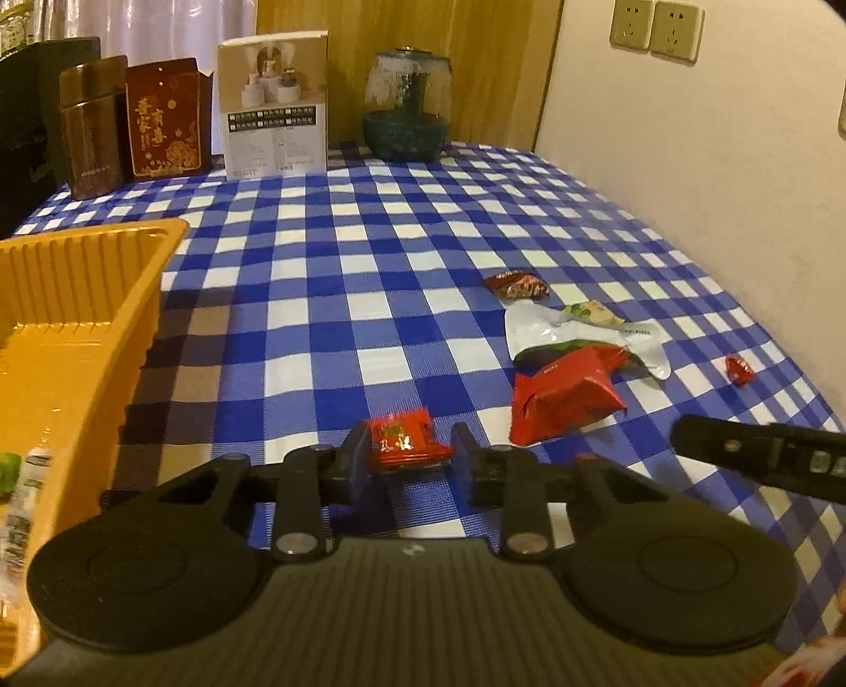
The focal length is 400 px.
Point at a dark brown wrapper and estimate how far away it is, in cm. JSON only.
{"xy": [516, 284], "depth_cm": 28.5}
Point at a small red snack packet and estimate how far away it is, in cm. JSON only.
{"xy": [404, 436], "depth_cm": 16.0}
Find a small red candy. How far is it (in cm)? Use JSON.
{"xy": [738, 368], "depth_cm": 23.2}
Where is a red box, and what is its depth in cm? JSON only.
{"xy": [163, 118], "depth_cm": 38.2}
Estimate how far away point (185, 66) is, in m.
0.346
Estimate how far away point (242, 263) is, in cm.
29.7
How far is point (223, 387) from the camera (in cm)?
20.1
